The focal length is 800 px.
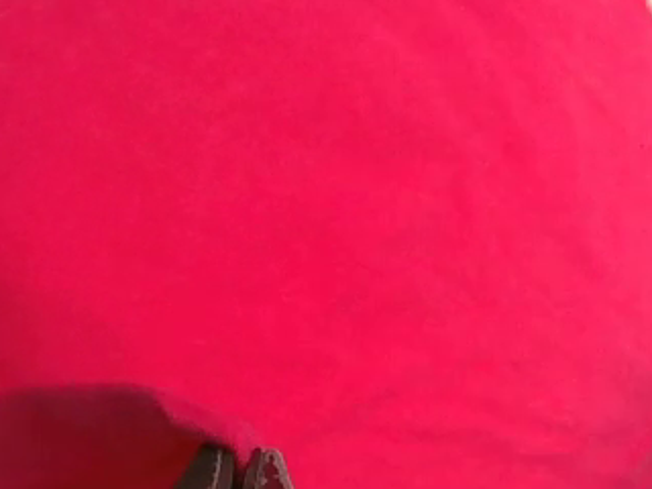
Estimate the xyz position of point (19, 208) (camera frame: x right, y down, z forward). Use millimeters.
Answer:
(-85, -10, 218)

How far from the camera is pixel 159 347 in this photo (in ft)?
0.831

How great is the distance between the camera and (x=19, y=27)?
22.8 centimetres

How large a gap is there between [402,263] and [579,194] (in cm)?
19.6

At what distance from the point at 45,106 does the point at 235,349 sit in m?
0.103

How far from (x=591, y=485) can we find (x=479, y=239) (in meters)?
0.202

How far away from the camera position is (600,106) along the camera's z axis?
1.783 ft

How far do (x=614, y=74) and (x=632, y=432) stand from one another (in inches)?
9.76

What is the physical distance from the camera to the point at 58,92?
0.769 feet

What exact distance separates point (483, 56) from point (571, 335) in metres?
0.178

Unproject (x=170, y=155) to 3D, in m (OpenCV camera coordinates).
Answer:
(-0.052, -0.029, 0.266)

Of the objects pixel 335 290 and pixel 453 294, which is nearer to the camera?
pixel 335 290

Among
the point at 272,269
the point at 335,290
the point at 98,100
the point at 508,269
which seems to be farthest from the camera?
the point at 508,269

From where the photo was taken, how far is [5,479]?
0.166 metres

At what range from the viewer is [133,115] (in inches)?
10.09

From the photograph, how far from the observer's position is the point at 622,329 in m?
0.552

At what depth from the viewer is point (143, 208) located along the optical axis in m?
0.254

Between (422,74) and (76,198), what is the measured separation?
209mm

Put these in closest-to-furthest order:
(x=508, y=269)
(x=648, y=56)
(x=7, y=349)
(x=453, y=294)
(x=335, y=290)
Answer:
(x=7, y=349) → (x=335, y=290) → (x=453, y=294) → (x=508, y=269) → (x=648, y=56)

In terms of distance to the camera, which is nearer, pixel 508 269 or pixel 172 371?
pixel 172 371

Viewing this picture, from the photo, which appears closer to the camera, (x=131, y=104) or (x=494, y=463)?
(x=131, y=104)

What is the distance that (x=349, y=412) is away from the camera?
12.89 inches

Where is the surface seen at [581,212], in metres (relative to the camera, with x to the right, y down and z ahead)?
(0.161, -0.019, 0.514)
